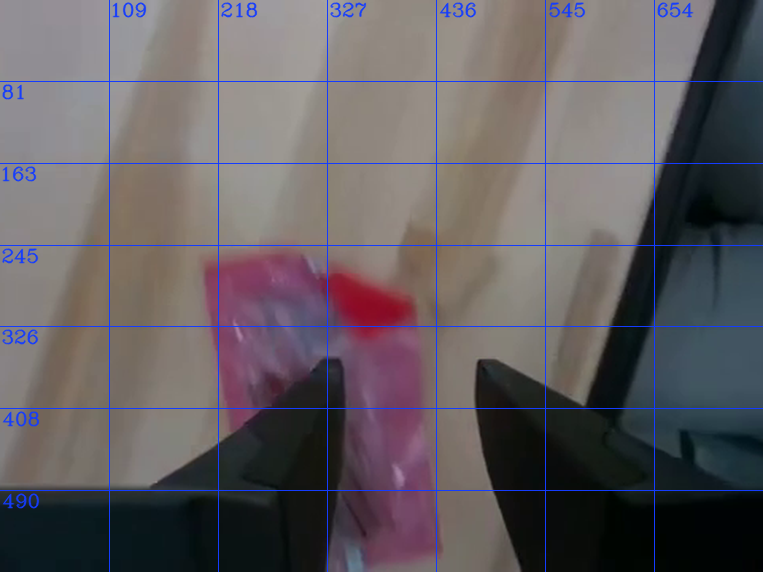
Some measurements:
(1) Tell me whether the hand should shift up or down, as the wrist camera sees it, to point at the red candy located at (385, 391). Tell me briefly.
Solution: Looks like down.
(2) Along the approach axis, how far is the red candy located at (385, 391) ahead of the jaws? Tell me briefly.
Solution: That'd be 5 cm.
